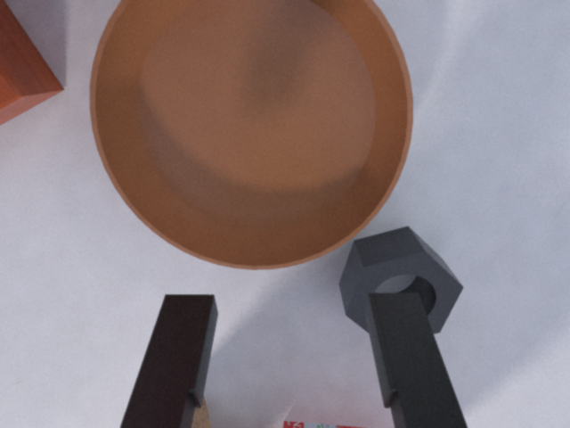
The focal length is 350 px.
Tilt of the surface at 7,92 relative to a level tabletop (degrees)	1 deg
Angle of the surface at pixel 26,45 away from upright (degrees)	0 deg
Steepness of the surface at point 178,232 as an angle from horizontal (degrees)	77 deg
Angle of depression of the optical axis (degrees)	66 deg
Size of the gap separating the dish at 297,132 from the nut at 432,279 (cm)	1.2 cm
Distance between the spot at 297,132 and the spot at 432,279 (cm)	7.2 cm
